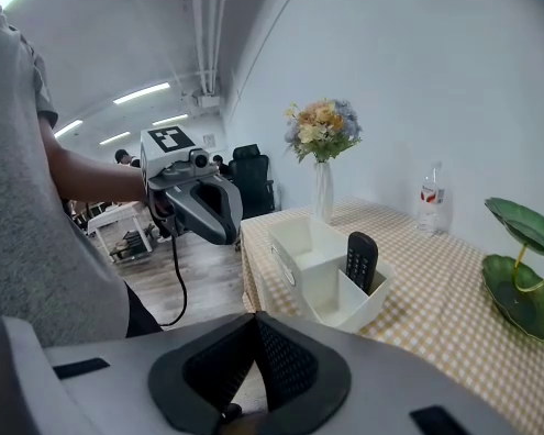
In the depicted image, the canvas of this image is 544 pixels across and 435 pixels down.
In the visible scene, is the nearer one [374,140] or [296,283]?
[296,283]

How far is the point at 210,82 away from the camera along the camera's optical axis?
2950 mm

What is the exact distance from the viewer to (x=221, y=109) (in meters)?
4.254

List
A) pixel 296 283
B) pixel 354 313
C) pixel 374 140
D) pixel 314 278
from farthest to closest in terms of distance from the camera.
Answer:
pixel 374 140 > pixel 296 283 > pixel 314 278 > pixel 354 313

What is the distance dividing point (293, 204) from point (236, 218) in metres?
1.503

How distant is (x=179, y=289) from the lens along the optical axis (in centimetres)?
133.0

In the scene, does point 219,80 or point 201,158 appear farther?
point 219,80

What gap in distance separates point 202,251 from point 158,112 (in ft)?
14.961

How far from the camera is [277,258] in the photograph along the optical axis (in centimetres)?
35.0

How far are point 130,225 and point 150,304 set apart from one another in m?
2.580

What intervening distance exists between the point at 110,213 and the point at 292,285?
289.7cm

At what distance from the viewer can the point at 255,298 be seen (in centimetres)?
77.7

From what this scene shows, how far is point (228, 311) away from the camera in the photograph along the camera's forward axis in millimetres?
1093

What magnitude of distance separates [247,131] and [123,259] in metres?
2.906

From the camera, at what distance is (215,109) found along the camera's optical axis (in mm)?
4305

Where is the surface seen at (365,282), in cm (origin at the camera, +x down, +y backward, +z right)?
(8.3, -19.5, 12.4)

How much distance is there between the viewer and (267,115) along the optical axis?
1.744 meters

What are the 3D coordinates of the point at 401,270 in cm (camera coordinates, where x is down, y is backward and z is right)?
(11.5, -31.9, 29.7)

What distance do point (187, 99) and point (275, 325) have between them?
17.353 feet

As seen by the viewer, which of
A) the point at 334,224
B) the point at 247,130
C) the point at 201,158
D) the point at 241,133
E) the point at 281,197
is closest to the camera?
the point at 201,158

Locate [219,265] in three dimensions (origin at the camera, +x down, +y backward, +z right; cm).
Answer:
(50.6, -165.3, -55.7)

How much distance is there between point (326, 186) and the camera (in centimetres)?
50.4

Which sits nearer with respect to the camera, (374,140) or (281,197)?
(374,140)
